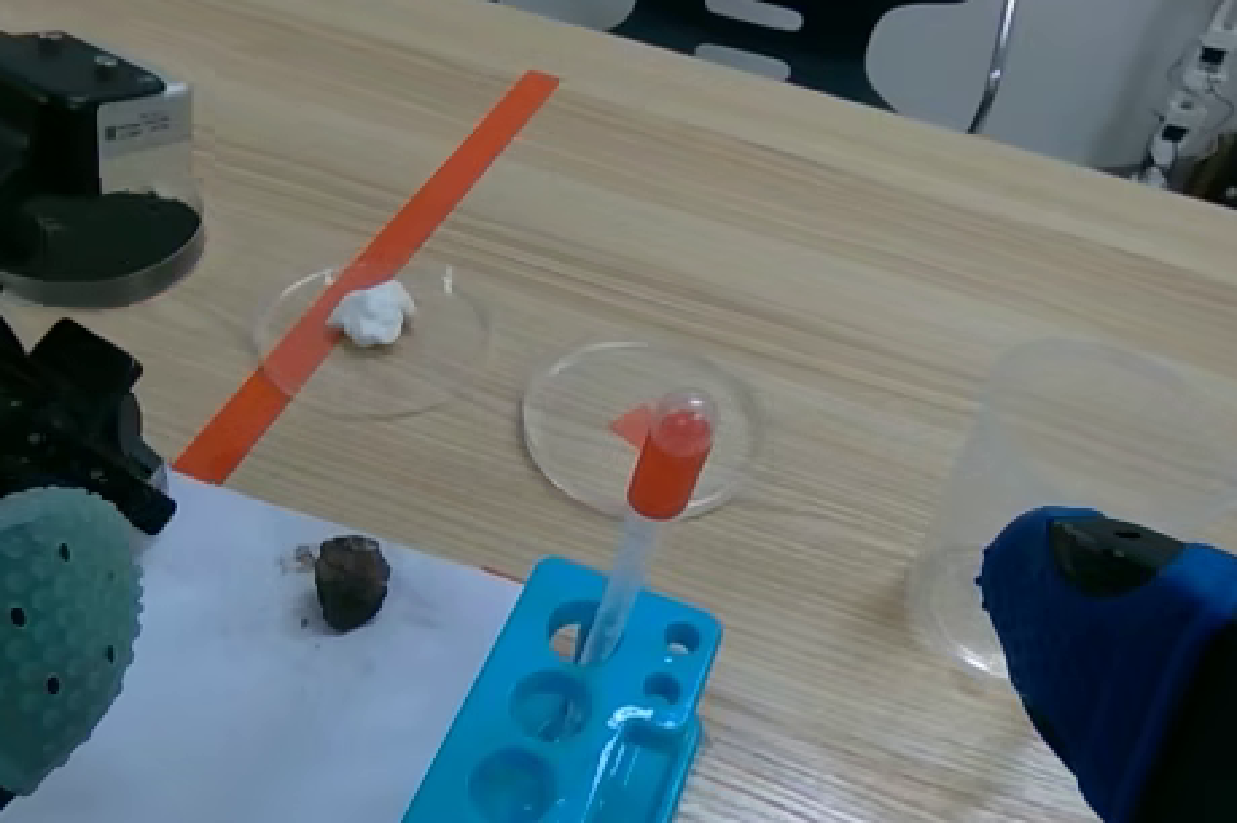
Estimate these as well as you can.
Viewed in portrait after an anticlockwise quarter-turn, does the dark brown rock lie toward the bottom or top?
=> bottom
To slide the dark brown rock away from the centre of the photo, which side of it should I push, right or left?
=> right
